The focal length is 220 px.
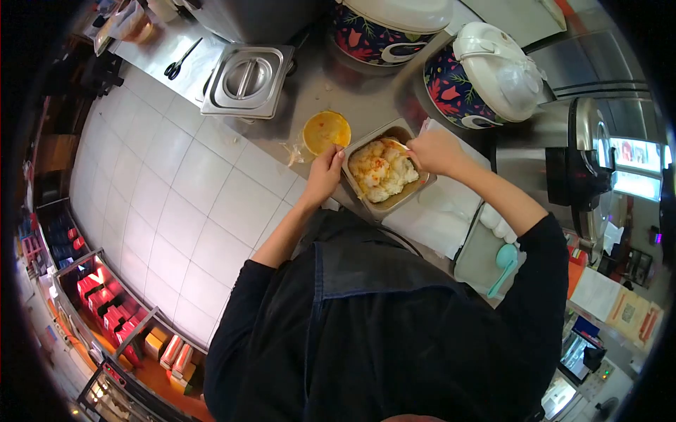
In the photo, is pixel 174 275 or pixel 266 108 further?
pixel 174 275

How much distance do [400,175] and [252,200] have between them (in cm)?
109.5

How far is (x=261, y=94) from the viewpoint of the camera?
0.34m

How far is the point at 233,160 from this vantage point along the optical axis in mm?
1237

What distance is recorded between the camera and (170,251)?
51.12 inches

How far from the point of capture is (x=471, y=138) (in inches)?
19.90

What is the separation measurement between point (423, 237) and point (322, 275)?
390 mm

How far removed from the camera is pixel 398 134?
44.2 cm

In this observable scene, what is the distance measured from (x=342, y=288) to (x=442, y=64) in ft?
1.61

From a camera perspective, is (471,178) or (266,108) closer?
(471,178)

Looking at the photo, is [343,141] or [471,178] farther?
[343,141]

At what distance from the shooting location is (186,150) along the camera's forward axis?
1171mm

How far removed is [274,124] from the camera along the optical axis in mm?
515

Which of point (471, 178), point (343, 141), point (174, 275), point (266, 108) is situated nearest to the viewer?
point (471, 178)

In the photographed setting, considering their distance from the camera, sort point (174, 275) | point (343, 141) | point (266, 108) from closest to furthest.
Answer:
1. point (266, 108)
2. point (343, 141)
3. point (174, 275)

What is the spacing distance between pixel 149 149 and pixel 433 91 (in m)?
2.33

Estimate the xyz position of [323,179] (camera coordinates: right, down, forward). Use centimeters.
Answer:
(-3.9, -6.5, 37.2)

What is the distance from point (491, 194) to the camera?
284 millimetres

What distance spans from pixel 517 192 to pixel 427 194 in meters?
0.28

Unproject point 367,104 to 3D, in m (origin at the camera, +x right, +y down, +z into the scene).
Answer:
(0.071, -0.367, 0.636)

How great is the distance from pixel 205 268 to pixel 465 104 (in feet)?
5.76

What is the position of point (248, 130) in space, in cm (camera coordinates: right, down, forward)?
(-23.1, -20.4, 44.5)

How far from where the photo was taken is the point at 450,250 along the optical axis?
1.848 ft
